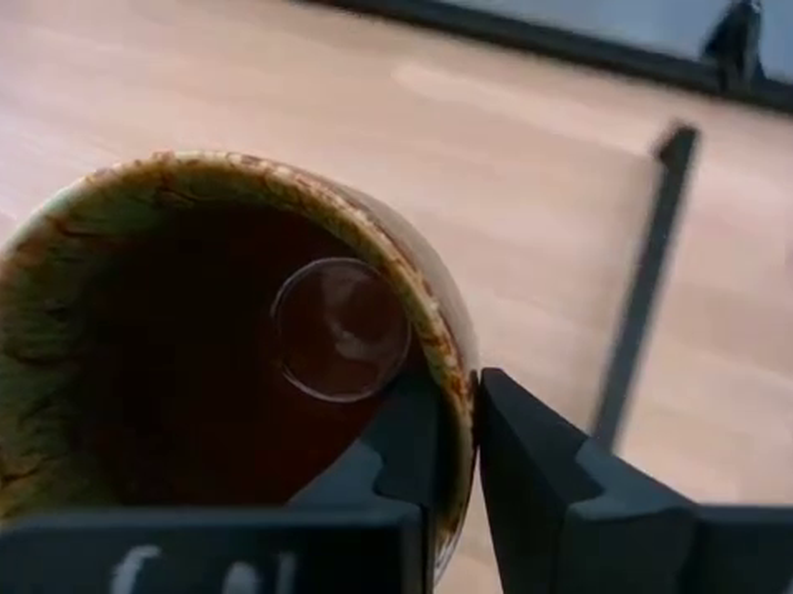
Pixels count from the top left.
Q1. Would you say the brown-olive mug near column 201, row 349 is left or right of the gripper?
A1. left

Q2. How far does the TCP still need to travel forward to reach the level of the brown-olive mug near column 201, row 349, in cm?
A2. approx. 3.8 centimeters

